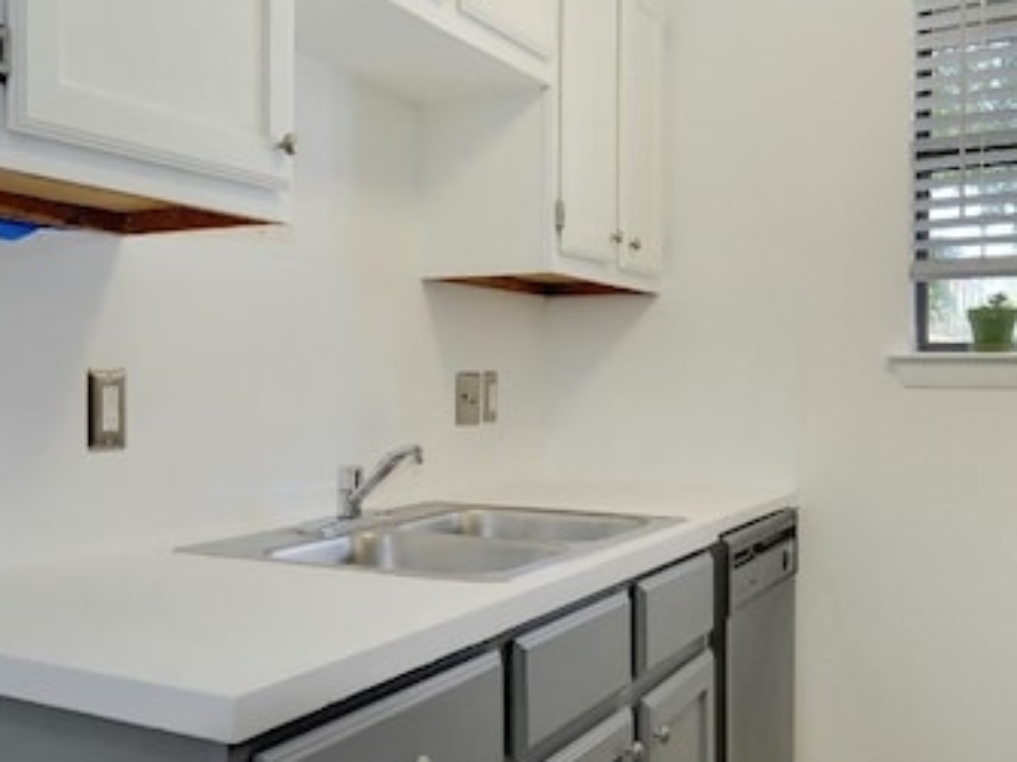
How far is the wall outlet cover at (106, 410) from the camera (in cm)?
181.4
